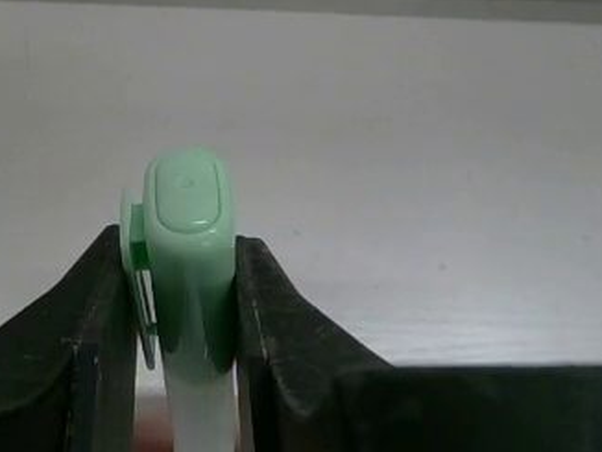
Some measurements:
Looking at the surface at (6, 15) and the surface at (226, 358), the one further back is the surface at (6, 15).
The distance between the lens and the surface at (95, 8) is 15.7 inches.
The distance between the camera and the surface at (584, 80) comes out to 17.7 inches.
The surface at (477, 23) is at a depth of 17.8 inches.
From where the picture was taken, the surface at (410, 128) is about 16.1 inches away.
